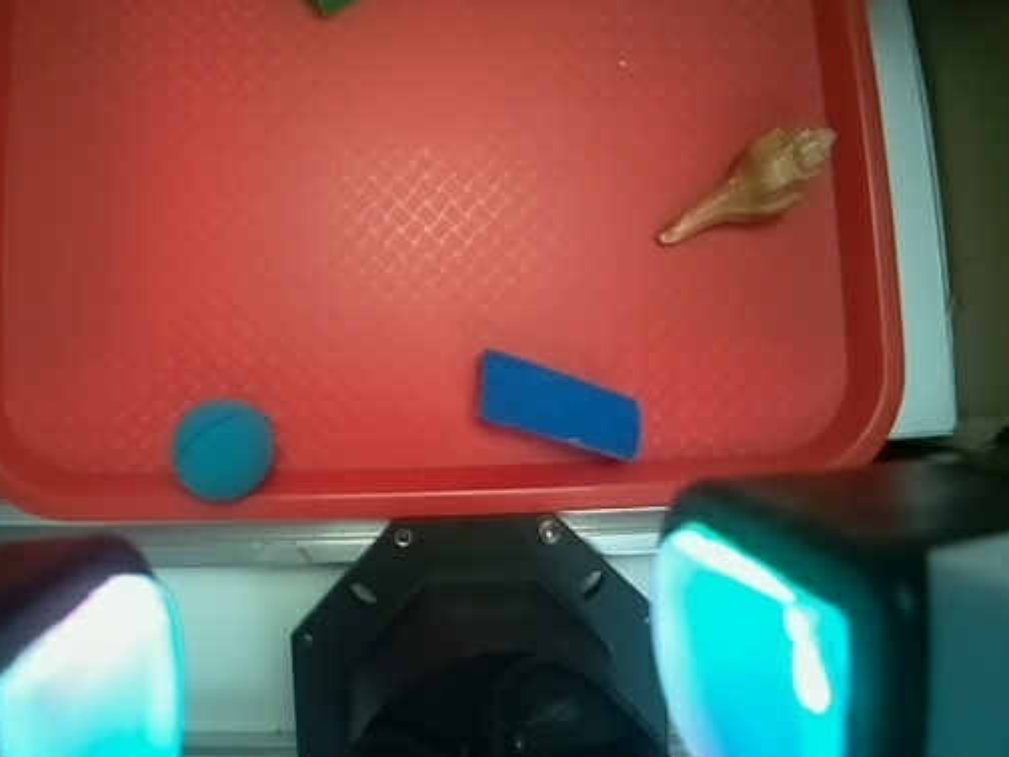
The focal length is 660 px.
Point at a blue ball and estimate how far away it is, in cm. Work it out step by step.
Location: (225, 447)
Opposite edges: (171, 450), (275, 450)
Apparent size = 275 − 171 = 104 px
Real size ≈ 4.3 cm
Depth = focal length × real size ÷ apparent size = 660 × 4.3 ÷ 104 = 27.3 cm
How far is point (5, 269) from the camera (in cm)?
29.6
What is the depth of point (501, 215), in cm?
30.6
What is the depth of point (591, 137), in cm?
30.8
